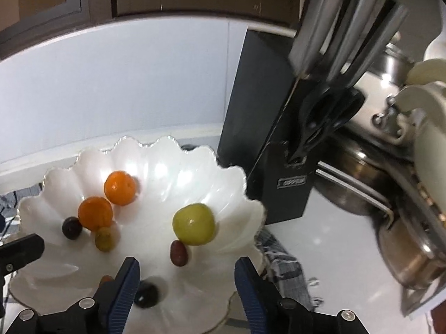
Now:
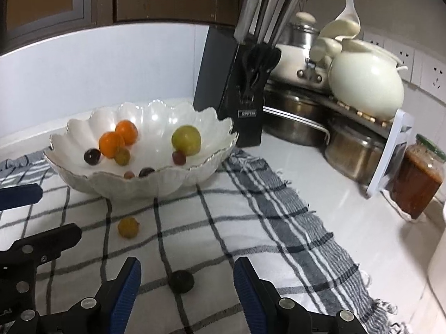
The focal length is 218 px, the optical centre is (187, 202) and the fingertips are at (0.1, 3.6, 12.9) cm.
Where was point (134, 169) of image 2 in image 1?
[119, 260]
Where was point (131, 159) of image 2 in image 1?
[119, 239]
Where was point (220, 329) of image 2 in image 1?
out of view
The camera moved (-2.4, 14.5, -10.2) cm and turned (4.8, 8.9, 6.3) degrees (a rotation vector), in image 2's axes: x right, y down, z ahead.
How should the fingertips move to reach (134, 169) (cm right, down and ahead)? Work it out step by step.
In image 1: (119, 260)
Lens distortion: small
Without the rotation = (119, 260) rotated by (-4.8, -8.9, -6.3) degrees = (86, 294)
Parallax in y = 294 - 169 = 125 px
Pixels from centre = 294 - 202 = 92 px
Depth = (focal length * move down - pixels from centre * move ahead) / parallax = (218 * 14.5 - 92 * (-10.2)) / 125 = (3161 - (-938.4)) / 125 = 4099.4 / 125 = 32.8 cm
Right of the camera ≈ -8.1 cm
Down from the camera ≈ -5.2 cm
From the fingertips = (right, down, depth) - fingertips = (-8.1, -5.2, 32.8) - (0.1, 3.6, 12.9) = (-8.2, -8.8, 19.9) cm
Between the fingers? no
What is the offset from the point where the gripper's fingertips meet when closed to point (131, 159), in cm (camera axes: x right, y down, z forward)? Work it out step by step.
In image 1: (119, 239)
Lens distortion: small
Without the rotation = (119, 239) rotated by (-4.8, -8.9, -6.3) degrees = (84, 271)
Parallax in y = 271 - 159 = 112 px
Pixels from centre = 271 - 202 = 69 px
Depth = (focal length * move down - pixels from centre * move ahead) / parallax = (218 * 14.5 - 69 * (-10.2)) / 112 = (3161 - (-703.8)) / 112 = 3864.8 / 112 = 34.5 cm
Right of the camera ≈ -9.1 cm
Down from the camera ≈ -7.2 cm
From the fingertips = (right, down, depth) - fingertips = (-9.1, -7.2, 34.5) - (0.1, 3.6, 12.9) = (-9.2, -10.8, 21.6) cm
Between the fingers? no
